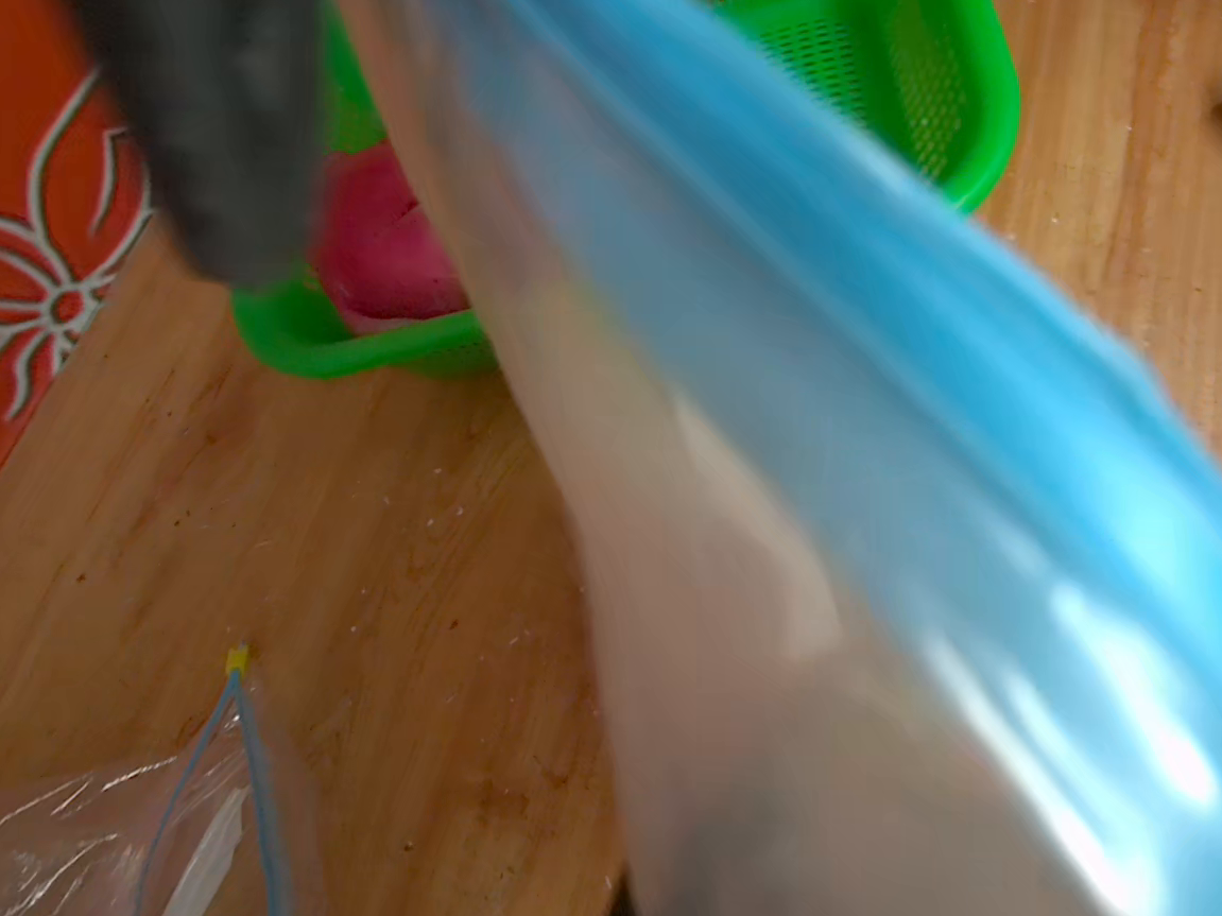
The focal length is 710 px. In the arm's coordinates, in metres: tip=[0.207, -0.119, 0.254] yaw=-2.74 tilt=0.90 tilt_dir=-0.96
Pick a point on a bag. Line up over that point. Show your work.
Bag: pixel (105, 909)
Where the gripper would land: (846, 736)
Error right in the picture ≈ -0.369 m
Error up in the picture ≈ -0.076 m
Picture right, in the arm's axes = (cos(yaw), sin(yaw)) = (cos(-2.74), sin(-2.74)) = (-0.920, -0.391)
Picture up, in the arm's axes = (-sin(yaw), cos(yaw)) = (0.391, -0.920)
Move = error right × picture right + error up × picture up = -0.369 × (-0.920, -0.391) + (-0.076) × (0.391, -0.920) = (0.310, 0.214) m
New position = tip + move = (0.207, -0.119) + (0.310, 0.214) = (0.517, 0.095) m
Distance to move = √(0.310² + 0.214²) = 0.377 m
Lined up to begin with (within 0.02 m)? 0.377 ≥ 0.02, so no
